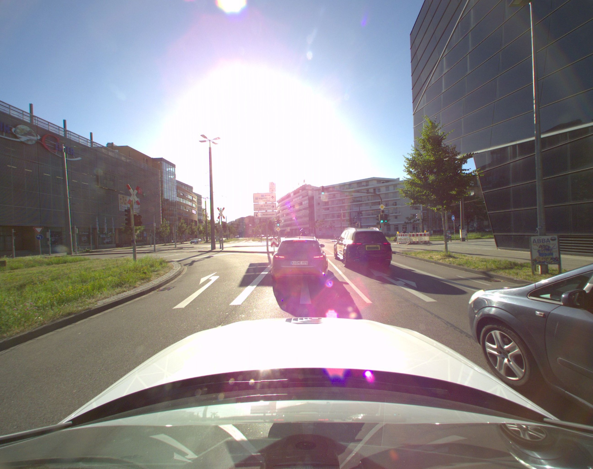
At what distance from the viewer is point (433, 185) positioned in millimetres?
11556

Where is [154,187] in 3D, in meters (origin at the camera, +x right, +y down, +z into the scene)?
(-45.46, -13.91, 69.12)

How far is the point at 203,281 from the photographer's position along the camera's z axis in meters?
7.90

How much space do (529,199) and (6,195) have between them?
6208cm

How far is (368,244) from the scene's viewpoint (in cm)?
930

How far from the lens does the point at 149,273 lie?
8.93 metres

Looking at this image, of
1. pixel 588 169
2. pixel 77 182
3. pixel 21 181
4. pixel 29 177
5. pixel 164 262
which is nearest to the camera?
pixel 588 169

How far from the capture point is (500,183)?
43.3 feet

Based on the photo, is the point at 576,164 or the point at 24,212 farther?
the point at 24,212

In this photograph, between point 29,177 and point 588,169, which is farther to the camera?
point 29,177

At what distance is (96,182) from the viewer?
49.2 meters

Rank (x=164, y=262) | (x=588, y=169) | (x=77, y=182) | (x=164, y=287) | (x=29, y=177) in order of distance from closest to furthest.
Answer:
(x=164, y=287) → (x=588, y=169) → (x=164, y=262) → (x=29, y=177) → (x=77, y=182)

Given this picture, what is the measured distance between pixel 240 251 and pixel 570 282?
20.1 metres

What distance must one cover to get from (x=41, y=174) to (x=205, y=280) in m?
53.3

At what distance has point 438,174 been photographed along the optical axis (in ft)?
37.1

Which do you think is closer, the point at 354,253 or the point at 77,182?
the point at 354,253

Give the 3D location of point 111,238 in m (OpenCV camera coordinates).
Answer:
(-45.38, 1.18, 53.16)

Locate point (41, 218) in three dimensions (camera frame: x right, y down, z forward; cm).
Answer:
(-4514, -255, 3867)

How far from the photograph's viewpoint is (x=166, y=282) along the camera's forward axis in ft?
25.7

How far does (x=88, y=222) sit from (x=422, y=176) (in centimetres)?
6320

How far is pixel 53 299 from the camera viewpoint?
17.0 feet

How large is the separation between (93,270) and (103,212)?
54.1 metres

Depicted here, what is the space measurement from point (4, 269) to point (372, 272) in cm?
2150
